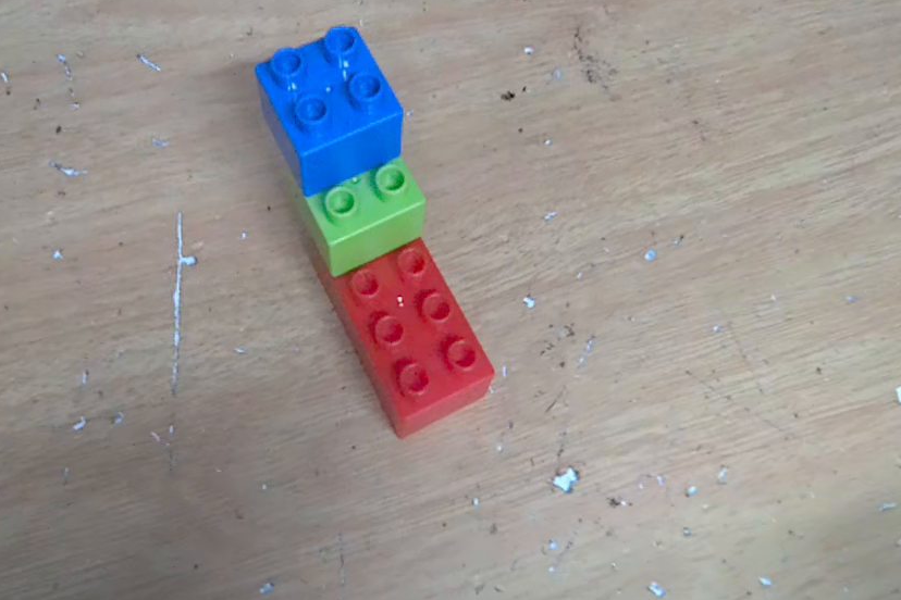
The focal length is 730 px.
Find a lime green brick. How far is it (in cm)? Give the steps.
Location: (361, 215)
Edge pixels: (315, 240), (421, 191)
Apparent span = √((421 − 315)² + (240 − 191)²) = 117 px
True span ≈ 3.3 cm
Distance = focal length × true span / apparent span = 730 × 3.3 / 117 = 20.6 cm
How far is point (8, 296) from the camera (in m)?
0.237
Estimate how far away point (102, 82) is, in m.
0.265
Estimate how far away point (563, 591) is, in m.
0.215
